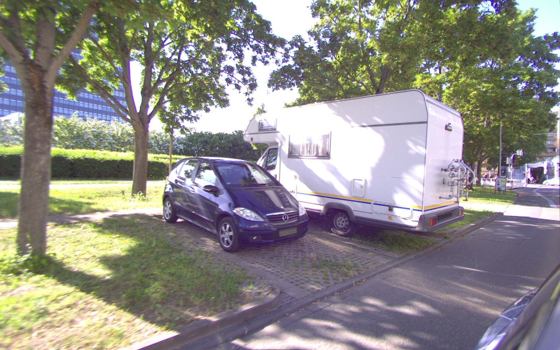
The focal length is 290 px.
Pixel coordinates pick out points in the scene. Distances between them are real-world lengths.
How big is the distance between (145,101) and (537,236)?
41.2ft

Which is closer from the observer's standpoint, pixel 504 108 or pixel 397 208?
pixel 397 208

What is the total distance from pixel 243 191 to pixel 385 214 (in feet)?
9.11

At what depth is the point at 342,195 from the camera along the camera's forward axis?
6357mm

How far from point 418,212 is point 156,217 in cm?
592

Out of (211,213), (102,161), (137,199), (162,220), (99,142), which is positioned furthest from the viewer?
(99,142)

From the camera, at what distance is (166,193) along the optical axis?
6996mm

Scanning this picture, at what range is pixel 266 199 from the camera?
17.1 ft

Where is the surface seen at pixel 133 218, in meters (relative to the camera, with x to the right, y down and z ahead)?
(-3.29, 1.04, 6.67)

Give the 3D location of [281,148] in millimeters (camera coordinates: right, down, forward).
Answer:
(128, -607, 7723)

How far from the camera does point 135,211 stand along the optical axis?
739 cm

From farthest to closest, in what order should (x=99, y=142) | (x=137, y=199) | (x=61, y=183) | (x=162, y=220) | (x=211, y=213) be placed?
(x=99, y=142), (x=61, y=183), (x=137, y=199), (x=162, y=220), (x=211, y=213)

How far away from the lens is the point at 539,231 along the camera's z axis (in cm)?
763

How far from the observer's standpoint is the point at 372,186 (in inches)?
230

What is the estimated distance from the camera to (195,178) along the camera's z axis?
20.3 feet

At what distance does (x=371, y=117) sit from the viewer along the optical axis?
231 inches

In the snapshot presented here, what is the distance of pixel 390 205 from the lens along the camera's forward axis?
18.2ft

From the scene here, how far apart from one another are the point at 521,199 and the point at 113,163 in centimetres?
2666

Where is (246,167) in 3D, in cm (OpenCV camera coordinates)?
(-72, -10, 713)

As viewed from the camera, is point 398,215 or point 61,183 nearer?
point 398,215

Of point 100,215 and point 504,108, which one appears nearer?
point 100,215

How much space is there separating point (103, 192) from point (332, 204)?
10213 mm

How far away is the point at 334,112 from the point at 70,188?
1106 cm
